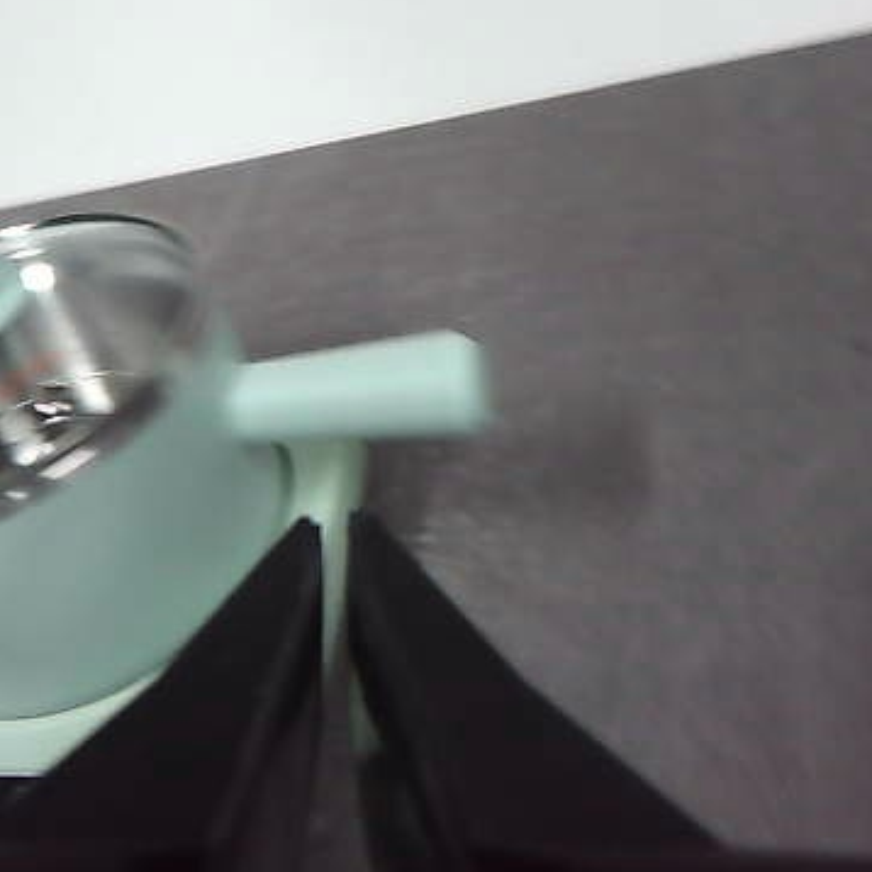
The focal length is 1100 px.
- What forward distance along the approach axis separates the fingertips from the lid @ x=13, y=354?
- 0.207 m
- I need to center on the lid @ x=13, y=354. Shift left or right?
- Left
